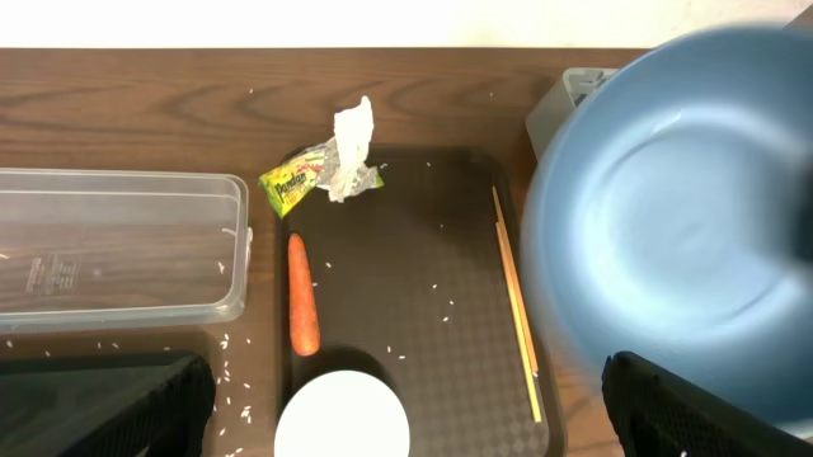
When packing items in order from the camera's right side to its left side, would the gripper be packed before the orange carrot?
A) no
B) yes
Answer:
B
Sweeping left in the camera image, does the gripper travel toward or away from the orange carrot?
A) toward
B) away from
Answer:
A
